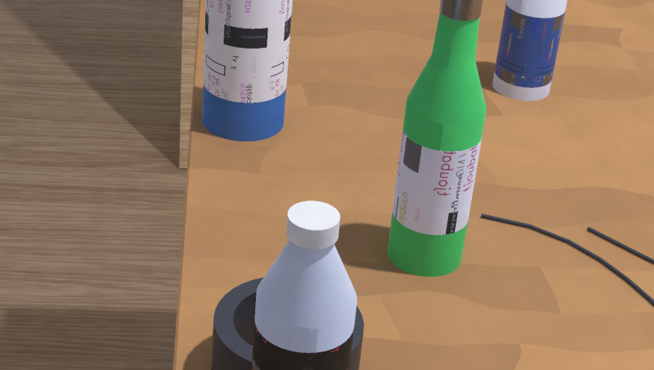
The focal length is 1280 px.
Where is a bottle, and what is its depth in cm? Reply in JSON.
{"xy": [305, 297], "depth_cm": 73.1}
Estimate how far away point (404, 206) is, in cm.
98.7
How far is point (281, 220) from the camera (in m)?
1.060
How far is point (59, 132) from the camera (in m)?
2.585
